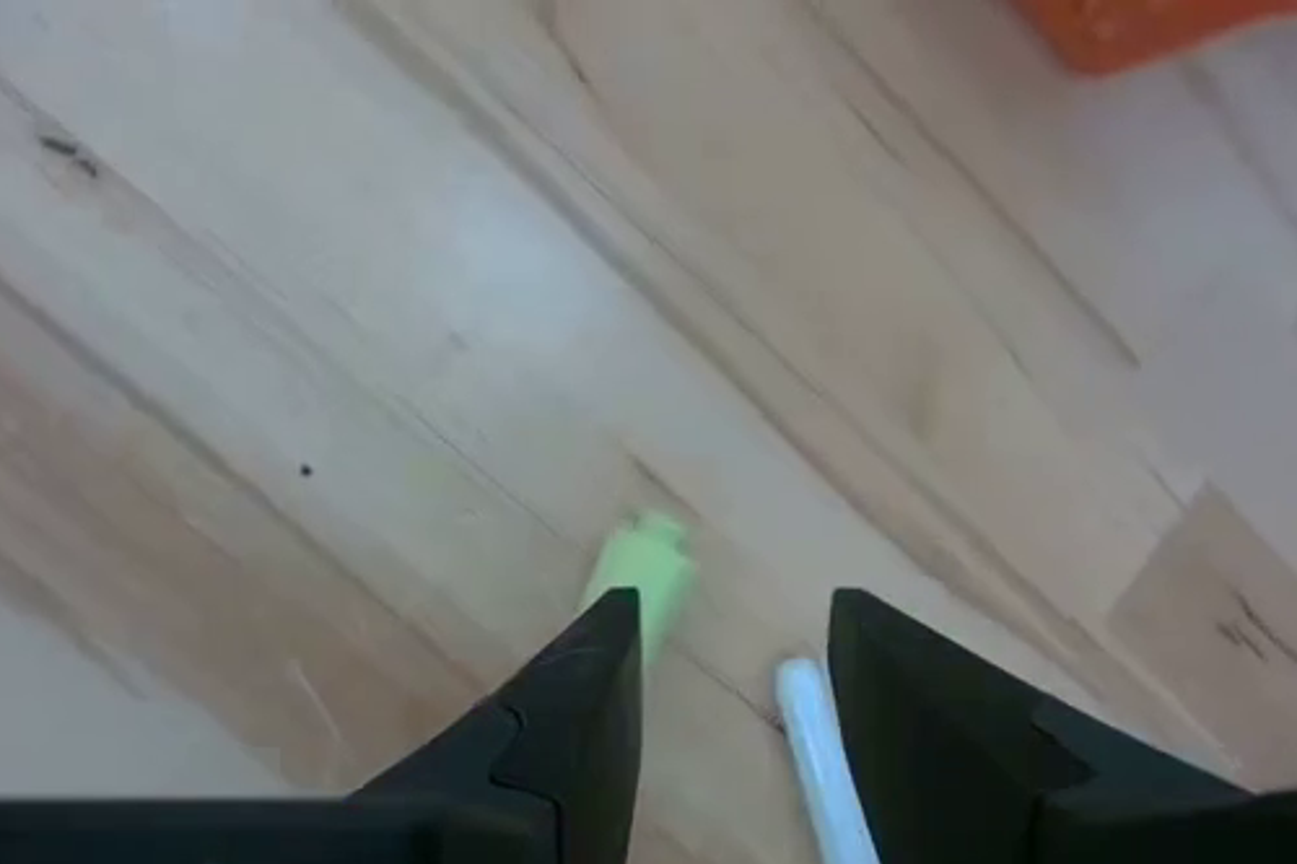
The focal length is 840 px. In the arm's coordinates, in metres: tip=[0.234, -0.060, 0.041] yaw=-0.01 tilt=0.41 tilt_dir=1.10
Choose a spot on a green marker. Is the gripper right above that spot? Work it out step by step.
Green marker: pixel (644, 561)
Spot straight below the gripper: (652, 563)
Offset right in the image ~ -0.002 m
Offset up in the image ~ 0.001 m
Image right, in the arm's axes = (cos(yaw), sin(yaw)) = (cos(-0.01), sin(-0.01)) = (1.000, -0.010)
Image up, in the arm's axes = (-sin(yaw), cos(yaw)) = (0.010, 1.000)
Move = offset right * image right + offset up * image up = -0.002 * (1.000, -0.010) + 0.001 * (0.010, 1.000) = (-0.002, 0.001) m
Target = tip + move = (0.234, -0.060) + (-0.002, 0.001) = (0.232, -0.059) m
Distance to move = sqrt((-0.002)**2 + 0.001**2) = 0.002 m
Lined up (within 0.02 m)? 0.002 < 0.02, so yes
